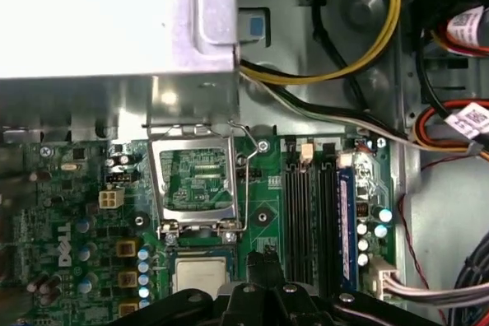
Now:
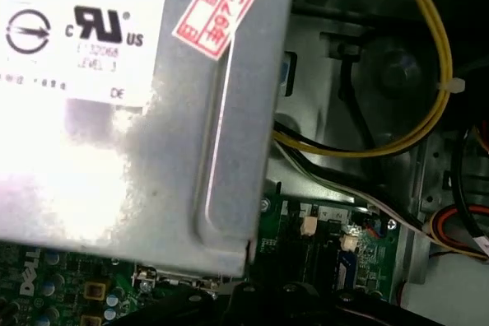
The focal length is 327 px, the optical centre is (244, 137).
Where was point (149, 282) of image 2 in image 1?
[173, 233]
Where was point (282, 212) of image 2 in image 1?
[282, 150]
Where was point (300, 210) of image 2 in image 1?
[297, 144]
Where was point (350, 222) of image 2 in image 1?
[344, 148]
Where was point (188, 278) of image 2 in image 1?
[207, 223]
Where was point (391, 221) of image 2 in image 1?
[380, 140]
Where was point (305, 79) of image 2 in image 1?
[280, 29]
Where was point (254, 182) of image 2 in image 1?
[230, 5]
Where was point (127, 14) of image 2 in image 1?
out of view
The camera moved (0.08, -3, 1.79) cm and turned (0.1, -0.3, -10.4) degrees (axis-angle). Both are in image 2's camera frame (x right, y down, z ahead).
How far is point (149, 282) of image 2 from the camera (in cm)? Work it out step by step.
In image 1: (173, 233)
Lens distortion: small
With the camera's turn undone = (173, 233) rotated by (-0.1, 0.3, 10.4) degrees = (159, 219)
Shift in y = 219 − 282 = -63 px
Pixels from centre = 219 − 137 = 82 px
Depth = (focal length × move down − pixels from centre × move ahead) / shift = (327 × (-3) − 82 × 1.79) / (-63) = (-981 − 146.78) / (-63) = -1127.78 / (-63) = 17.9 cm
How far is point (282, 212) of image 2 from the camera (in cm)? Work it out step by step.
In image 1: (282, 150)
Lens distortion: small
With the camera's turn undone = (282, 150) rotated by (-0.1, 0.3, 10.4) degrees = (281, 157)
Shift in y = 157 − 212 = -55 px
Pixels from centre = 157 − 137 = 20 px
Depth = (focal length × move down − pixels from centre × move ahead) / shift = (327 × (-3) − 20 × 1.79) / (-55) = (-981 − 35.8) / (-55) = -1016.8 / (-55) = 18.5 cm
